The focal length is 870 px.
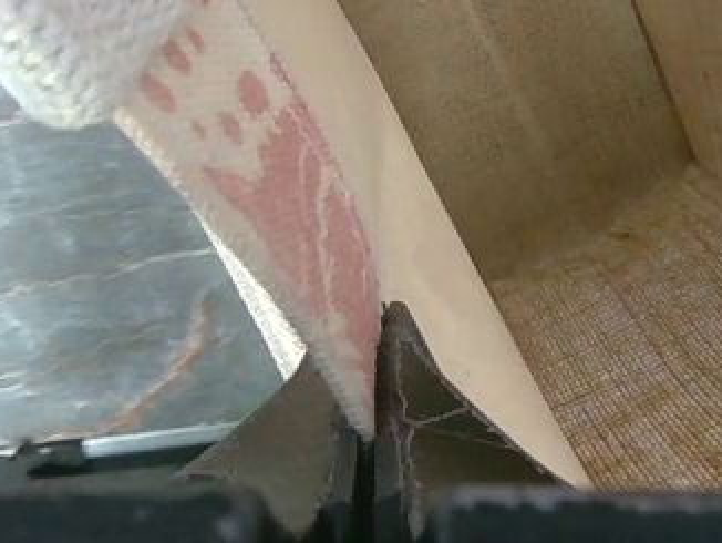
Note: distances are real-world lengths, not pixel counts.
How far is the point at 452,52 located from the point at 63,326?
0.19 m

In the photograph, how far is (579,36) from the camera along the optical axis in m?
0.34

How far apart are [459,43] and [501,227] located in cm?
8.3

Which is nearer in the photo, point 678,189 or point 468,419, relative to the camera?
point 468,419

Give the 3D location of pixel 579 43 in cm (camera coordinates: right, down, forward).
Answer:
(8.8, -9.2, 34.2)

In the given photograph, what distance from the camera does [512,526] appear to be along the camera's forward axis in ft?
0.11

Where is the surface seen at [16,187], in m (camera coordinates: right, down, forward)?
(-0.129, -0.032, 0.325)

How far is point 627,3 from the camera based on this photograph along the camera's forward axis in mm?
338

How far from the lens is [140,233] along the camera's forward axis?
34.4cm

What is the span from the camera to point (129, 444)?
390mm

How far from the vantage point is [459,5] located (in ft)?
1.07

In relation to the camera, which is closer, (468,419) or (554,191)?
(468,419)

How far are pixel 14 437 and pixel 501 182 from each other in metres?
0.23

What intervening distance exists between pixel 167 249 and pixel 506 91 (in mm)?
150

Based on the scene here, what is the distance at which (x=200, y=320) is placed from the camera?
367mm

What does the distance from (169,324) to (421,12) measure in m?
0.16

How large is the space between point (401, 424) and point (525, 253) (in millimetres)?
295

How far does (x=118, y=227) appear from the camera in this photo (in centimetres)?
34.0

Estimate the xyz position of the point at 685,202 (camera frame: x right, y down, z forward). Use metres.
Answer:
(0.139, -0.029, 0.366)

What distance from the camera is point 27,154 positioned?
0.32 m
